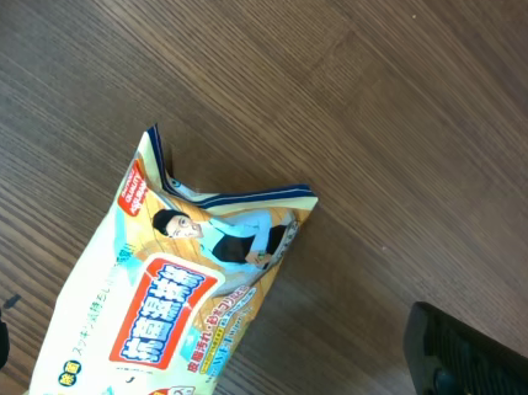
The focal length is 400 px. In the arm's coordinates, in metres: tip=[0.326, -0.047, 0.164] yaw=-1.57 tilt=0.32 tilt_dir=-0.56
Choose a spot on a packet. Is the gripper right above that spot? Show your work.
Packet: at (169, 283)
Spot straight below the gripper: (164, 206)
Error right in the picture ~ 0.004 m
Error up in the picture ~ -0.056 m
Picture right, in the arm's axes = (cos(yaw), sin(yaw)) = (cos(-1.57), sin(-1.57)) = (0.001, -1.000)
Picture up, in the arm's axes = (-sin(yaw), cos(yaw)) = (1.000, 0.001)
Move = error right * picture right + error up * picture up = 0.004 * (0.001, -1.000) + (-0.056) * (1.000, 0.001) = (-0.056, -0.004) m
Goal = tip + move = (0.326, -0.047) + (-0.056, -0.004) = (0.270, -0.051) m
Length of the move = sqrt((-0.056)**2 + (-0.004)**2) = 0.056 m
Lined up (within 0.02 m)? 0.056 >= 0.02, so no
